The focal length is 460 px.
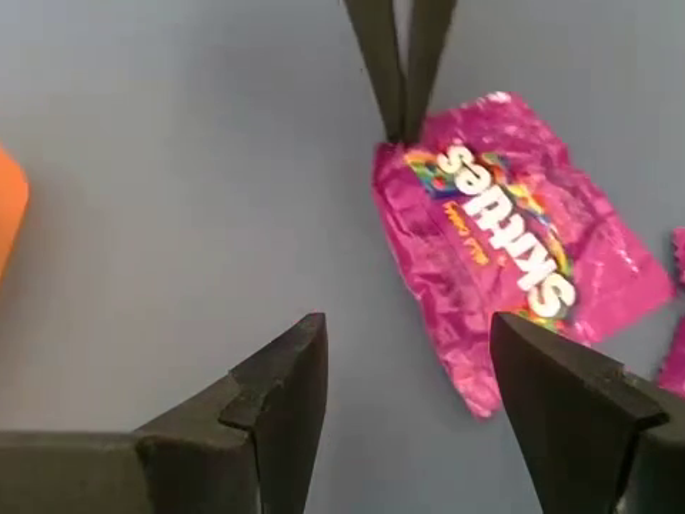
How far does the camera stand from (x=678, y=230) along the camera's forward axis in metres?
0.132

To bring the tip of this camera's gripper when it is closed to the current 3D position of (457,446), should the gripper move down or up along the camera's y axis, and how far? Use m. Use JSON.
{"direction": "down", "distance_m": 0.029}

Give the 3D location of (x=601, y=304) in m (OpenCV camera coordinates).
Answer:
(0.074, 0.014, 0.127)

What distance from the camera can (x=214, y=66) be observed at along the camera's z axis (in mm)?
184

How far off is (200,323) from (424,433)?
72mm

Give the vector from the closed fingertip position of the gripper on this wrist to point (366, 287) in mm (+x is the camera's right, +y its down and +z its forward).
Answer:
(-9, -11, 30)

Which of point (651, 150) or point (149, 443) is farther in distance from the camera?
point (651, 150)

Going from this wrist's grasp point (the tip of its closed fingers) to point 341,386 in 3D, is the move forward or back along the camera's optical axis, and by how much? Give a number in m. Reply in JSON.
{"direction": "forward", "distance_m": 0.019}

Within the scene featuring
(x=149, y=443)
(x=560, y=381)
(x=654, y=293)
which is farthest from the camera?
(x=654, y=293)

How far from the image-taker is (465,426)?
119 millimetres

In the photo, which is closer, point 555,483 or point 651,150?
point 555,483

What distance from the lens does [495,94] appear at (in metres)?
0.153

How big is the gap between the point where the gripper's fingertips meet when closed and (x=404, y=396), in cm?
2.3

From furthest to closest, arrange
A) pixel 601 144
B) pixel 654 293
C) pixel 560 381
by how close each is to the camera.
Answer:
1. pixel 601 144
2. pixel 654 293
3. pixel 560 381

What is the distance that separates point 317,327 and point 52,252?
0.110 metres

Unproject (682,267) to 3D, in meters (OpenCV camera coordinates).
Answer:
(0.098, 0.003, 0.127)

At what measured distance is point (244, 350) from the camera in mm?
135

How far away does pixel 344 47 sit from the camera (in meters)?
0.181

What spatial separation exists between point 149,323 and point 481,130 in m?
0.119

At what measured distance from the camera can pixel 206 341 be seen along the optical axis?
0.137 metres

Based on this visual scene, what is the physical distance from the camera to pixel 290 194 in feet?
0.509

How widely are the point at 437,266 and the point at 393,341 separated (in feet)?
0.082

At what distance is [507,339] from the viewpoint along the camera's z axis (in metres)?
0.094

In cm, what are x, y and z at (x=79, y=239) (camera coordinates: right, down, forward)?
(-8.7, -0.6, 15.7)

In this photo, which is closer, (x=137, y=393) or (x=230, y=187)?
(x=137, y=393)

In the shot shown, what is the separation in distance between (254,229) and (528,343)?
0.095 metres

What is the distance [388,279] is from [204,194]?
0.069 m
